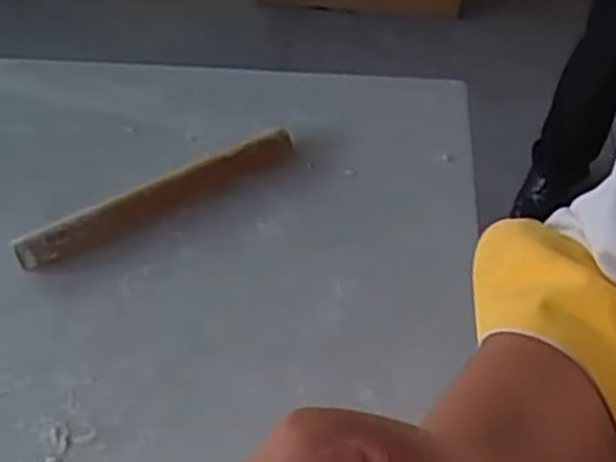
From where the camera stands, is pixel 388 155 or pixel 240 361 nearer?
pixel 240 361

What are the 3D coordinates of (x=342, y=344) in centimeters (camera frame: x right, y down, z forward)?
(2.7, 8.8, 63.4)

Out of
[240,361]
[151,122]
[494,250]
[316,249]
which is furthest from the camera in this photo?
[151,122]

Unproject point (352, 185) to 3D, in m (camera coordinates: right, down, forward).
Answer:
(0.041, -0.042, 0.750)

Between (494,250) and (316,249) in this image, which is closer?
(494,250)

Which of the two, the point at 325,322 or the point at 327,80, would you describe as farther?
the point at 327,80

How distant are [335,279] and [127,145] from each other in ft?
0.831

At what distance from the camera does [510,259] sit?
15.66 inches

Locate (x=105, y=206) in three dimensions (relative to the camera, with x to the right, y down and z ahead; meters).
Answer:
(-0.163, -0.020, 0.680)

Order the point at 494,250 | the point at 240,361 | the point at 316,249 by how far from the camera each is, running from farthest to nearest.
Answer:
the point at 316,249, the point at 240,361, the point at 494,250

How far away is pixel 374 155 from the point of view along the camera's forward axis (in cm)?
76.5

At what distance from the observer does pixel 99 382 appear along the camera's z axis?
1.998 feet

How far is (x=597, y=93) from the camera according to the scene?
5.026 ft

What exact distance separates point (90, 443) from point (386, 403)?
21.0cm

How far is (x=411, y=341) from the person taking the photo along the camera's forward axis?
2.088 ft

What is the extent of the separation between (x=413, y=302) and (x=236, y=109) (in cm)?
26.9

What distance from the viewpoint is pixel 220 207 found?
708 millimetres

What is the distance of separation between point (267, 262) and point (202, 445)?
16.8 centimetres

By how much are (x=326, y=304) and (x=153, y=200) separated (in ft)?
0.550

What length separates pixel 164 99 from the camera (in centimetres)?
81.2

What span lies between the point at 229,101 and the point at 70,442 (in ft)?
1.183

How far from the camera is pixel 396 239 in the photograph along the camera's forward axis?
0.709m

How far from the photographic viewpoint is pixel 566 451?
294mm
